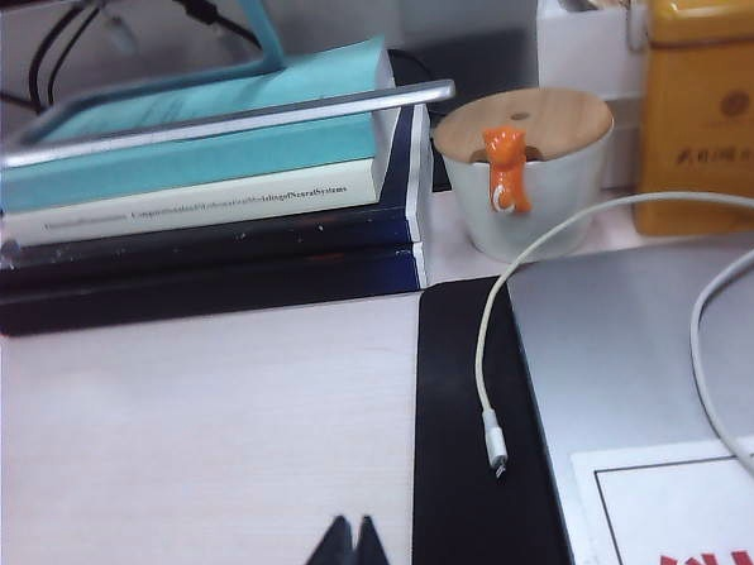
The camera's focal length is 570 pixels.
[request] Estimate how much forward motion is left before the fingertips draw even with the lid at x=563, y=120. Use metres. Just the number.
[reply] 0.284
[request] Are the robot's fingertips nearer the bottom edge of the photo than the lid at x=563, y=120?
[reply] yes
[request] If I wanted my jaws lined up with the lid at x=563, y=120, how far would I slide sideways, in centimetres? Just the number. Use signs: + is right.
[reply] 9.2
